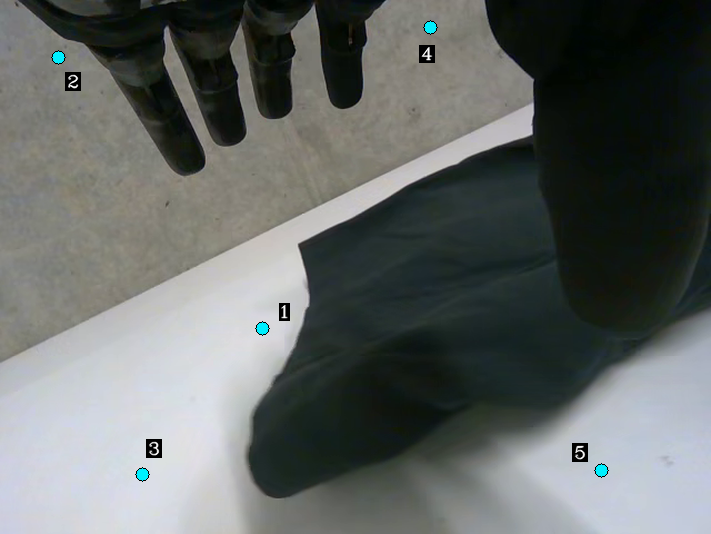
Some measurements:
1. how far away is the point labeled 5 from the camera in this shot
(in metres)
0.161 metres
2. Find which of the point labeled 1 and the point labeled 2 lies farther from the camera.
the point labeled 2
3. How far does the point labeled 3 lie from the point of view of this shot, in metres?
0.254 metres
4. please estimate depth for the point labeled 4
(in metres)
0.709 metres
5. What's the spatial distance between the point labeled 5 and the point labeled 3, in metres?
0.240 metres
